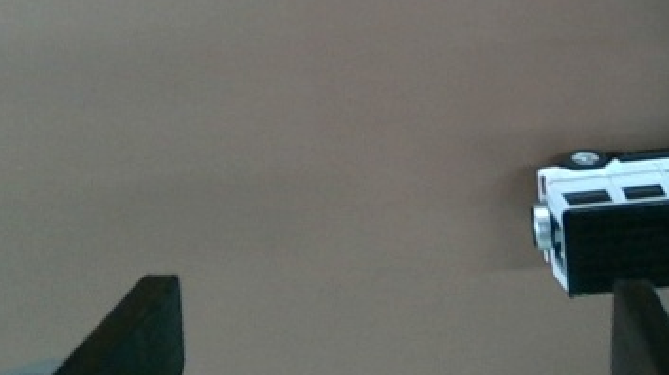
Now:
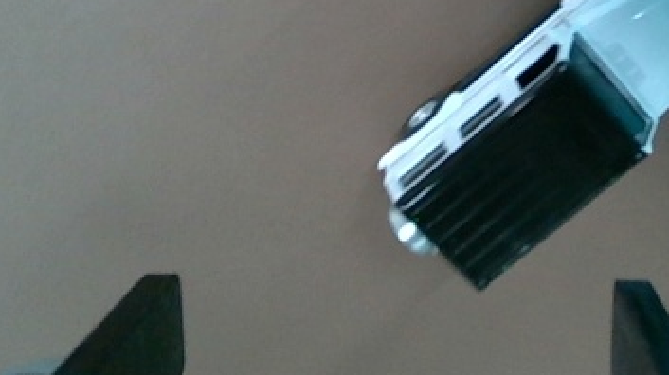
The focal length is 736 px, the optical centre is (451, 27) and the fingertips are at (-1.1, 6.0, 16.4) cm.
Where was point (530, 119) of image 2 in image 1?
out of view
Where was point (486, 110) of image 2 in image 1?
[647, 189]
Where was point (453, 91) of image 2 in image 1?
[615, 158]
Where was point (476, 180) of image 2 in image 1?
[618, 229]
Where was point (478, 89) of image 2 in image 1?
[641, 170]
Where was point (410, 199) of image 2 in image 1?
[570, 214]
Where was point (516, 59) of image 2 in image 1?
out of view
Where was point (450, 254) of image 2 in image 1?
[569, 262]
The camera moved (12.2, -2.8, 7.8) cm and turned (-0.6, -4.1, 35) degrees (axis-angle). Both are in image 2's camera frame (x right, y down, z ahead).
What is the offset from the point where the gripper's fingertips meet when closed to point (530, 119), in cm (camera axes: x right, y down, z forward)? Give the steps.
Match in image 1: out of view, so can't triangulate
Estimated depth ≈ 22.9 cm
Right of the camera = (x − centre x) × depth ÷ focal length = (530 − 451) × 22.9 ÷ 736 = 2.5 cm
Down from the camera = (y − centre y) × depth ÷ focal length = (119 − 27) × 22.9 ÷ 736 = 2.9 cm
From the fingertips = (right, down, depth) − fingertips = (2.5, 2.9, 22.9) − (-1.1, 6.0, 16.4) = (3.6, -3.1, 6.5) cm
If I closed now, would that point be between the fingertips? no
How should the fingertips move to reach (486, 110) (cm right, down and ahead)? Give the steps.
Match in image 1: (647, 189)
Lens distortion: small
Without the rotation = (647, 189) rotated by (0.6, 4.1, -35) degrees = (758, 25)
Disparity in x = 758 − 486 = 272 px
Pixels from centre = 758 − 451 = 307 px
Depth = (focal length × move right − pixels from centre × move ahead) ÷ disparity = (736 × 12.2 − 307 × 7.8) ÷ 272 = (8979.2 − 2394.6) ÷ 272 = 6584.6 ÷ 272 = 24.2 cm
Right of the camera = (x − centre x) × depth ÷ focal length = (486 − 451) × 24.2 ÷ 736 = 1.2 cm
Down from the camera = (y − centre y) × depth ÷ focal length = (110 − 27) × 24.2 ÷ 736 = 2.7 cm
From the fingertips = (right, down, depth) − fingertips = (1.2, 2.7, 24.2) − (-1.1, 6.0, 16.4) = (2.3, -3.3, 7.8) cm
If I closed now, would that point be between the fingertips? no
